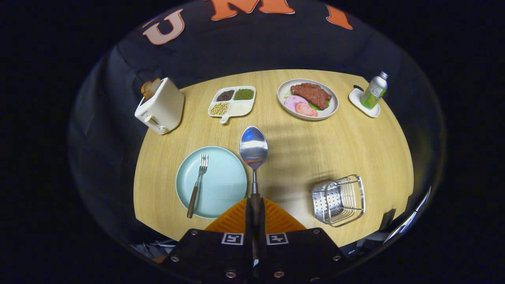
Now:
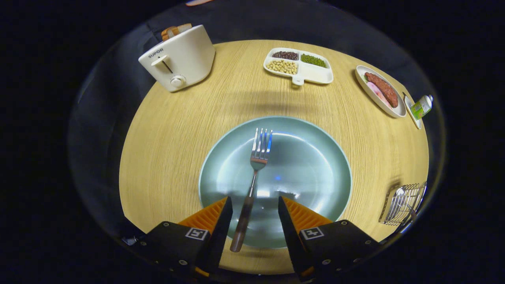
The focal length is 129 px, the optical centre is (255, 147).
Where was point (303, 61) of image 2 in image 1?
[235, 98]
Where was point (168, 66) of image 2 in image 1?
[154, 120]
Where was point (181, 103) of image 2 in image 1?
[168, 142]
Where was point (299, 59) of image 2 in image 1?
[232, 97]
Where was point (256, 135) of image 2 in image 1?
[200, 157]
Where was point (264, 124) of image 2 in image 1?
[201, 151]
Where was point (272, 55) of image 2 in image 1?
[216, 98]
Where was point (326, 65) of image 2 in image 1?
[252, 95]
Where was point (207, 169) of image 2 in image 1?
[179, 176]
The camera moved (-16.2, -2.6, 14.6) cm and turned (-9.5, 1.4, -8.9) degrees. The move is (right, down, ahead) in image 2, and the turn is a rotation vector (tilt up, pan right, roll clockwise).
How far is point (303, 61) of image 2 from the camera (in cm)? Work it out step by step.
Same point in image 1: (235, 98)
Lens distortion: too large to triangulate
Depth: about 23.1 cm
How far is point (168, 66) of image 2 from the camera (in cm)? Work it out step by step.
Same point in image 1: (154, 120)
Lens distortion: too large to triangulate
Depth: about 15.7 cm
